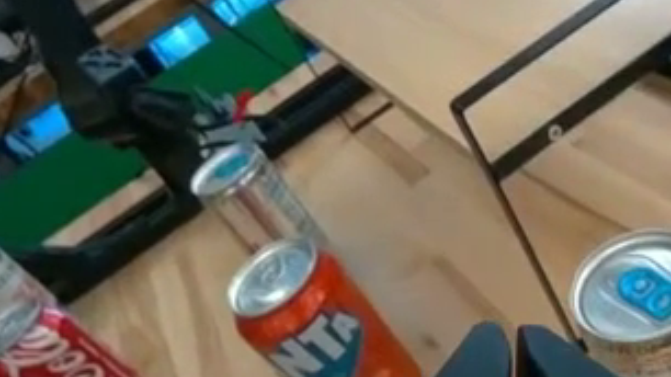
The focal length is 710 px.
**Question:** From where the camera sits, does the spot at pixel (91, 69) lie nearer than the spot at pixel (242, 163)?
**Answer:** No.

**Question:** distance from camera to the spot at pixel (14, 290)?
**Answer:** It's 0.543 meters away.

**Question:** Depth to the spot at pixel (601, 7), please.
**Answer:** I'd say 0.299 meters.

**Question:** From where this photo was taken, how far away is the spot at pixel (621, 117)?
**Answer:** Around 0.515 meters.

